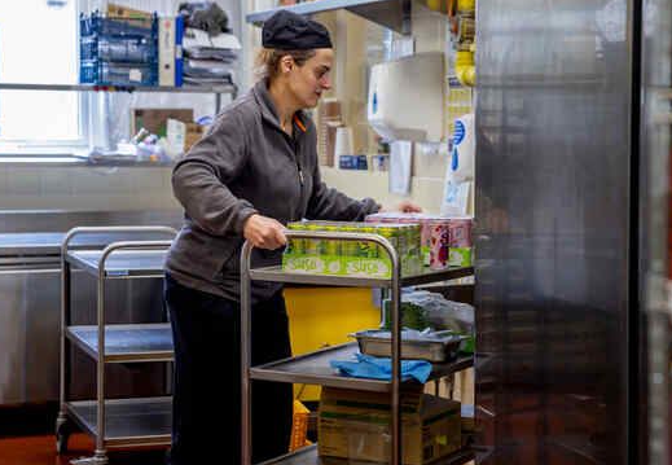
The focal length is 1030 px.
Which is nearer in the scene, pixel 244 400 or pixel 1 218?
pixel 244 400

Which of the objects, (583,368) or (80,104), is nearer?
(583,368)

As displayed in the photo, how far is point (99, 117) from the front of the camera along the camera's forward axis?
6112 millimetres

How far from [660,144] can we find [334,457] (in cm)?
187

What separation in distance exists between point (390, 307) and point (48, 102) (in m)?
3.90

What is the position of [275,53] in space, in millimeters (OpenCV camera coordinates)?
(-166, -486, 2805)

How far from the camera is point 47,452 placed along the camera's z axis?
4.40 metres

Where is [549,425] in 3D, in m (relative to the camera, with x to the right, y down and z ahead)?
(0.48, 0.43, 2.31)

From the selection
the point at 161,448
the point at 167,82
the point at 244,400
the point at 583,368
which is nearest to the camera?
the point at 583,368

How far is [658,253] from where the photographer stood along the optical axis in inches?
41.5

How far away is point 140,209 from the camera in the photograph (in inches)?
243

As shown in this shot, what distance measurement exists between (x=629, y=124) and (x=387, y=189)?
2658 mm

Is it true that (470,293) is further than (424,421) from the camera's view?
Yes

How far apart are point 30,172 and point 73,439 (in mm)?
1876

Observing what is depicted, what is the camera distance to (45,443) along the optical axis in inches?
179

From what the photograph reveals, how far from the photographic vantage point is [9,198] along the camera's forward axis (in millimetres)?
5864

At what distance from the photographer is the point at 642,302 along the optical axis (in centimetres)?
207

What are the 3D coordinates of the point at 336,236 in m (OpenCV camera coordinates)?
(0.00, 0.01, 2.48)

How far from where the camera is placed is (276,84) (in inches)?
111

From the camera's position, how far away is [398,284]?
8.11 ft

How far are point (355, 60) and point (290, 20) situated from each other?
2360 millimetres

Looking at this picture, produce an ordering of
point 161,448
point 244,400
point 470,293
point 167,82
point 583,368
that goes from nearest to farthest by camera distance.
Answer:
1. point 583,368
2. point 244,400
3. point 470,293
4. point 161,448
5. point 167,82

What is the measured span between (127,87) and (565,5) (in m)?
3.70
